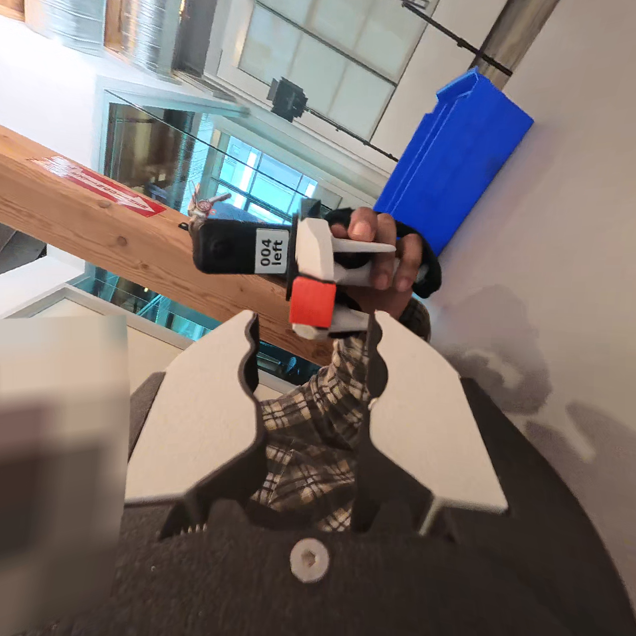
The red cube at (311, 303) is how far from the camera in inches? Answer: 6.1
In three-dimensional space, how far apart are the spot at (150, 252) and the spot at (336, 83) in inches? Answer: 187.7
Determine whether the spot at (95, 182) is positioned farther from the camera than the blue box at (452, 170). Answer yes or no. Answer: Yes
